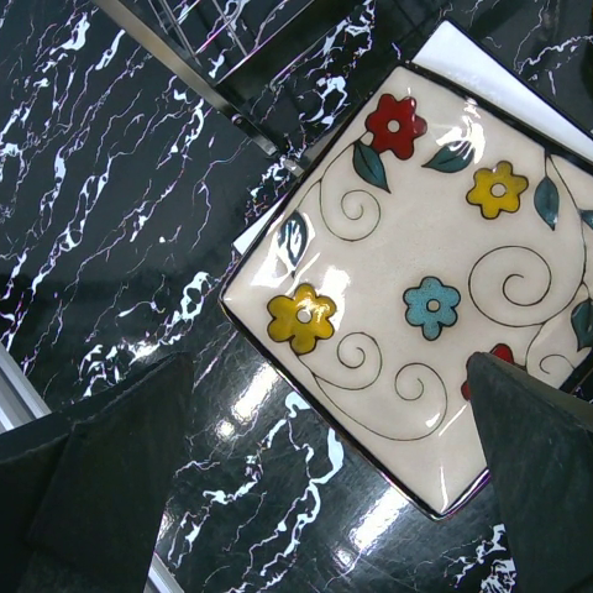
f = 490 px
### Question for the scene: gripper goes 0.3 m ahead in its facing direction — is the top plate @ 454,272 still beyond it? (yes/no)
no

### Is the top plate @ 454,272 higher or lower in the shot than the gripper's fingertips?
higher

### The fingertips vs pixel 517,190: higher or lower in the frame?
lower

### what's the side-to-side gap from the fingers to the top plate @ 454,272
right 0.075 m

